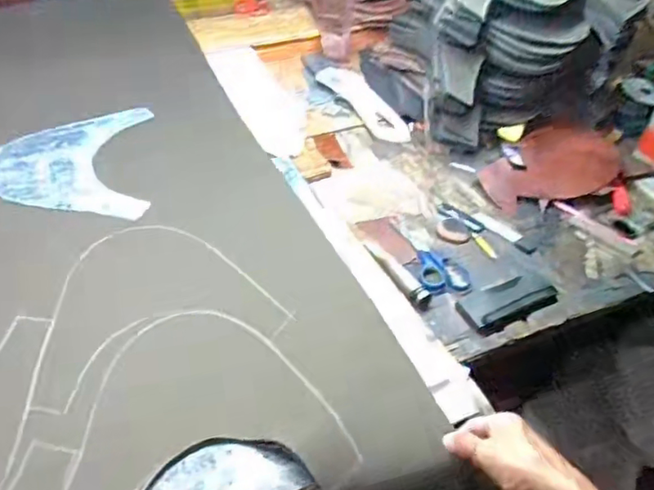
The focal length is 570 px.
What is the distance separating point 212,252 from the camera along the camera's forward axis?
781 millimetres

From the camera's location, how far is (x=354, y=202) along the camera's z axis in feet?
3.191

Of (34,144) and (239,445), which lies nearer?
(239,445)

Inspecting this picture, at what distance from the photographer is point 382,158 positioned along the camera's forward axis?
1.094 m

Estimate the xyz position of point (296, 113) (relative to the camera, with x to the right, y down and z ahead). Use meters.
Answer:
(-0.062, -0.265, 1.154)

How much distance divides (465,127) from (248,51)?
20.43 inches

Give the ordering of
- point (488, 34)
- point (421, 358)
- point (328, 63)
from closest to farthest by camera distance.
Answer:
point (421, 358) → point (488, 34) → point (328, 63)

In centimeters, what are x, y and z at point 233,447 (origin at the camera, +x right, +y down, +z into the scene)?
(-9.9, 21.5, 60.2)

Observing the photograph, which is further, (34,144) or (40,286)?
(34,144)

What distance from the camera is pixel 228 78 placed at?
1197mm

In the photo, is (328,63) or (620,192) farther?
(328,63)

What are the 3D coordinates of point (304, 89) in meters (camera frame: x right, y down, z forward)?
(-0.048, -0.332, 1.220)

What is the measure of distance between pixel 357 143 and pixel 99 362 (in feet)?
2.156

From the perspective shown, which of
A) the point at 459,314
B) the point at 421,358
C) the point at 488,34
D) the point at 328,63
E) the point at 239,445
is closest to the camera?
the point at 239,445

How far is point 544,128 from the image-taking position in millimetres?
1098

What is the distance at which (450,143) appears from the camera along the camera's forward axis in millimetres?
1107

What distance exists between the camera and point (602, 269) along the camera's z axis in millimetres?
897

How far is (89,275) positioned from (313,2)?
93.9 centimetres

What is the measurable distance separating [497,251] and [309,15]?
81.3 centimetres

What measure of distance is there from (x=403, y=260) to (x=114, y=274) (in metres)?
0.408

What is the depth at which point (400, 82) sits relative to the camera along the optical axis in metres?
1.236

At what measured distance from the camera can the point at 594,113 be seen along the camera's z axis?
1.112 metres

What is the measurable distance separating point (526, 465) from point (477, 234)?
1.570 ft
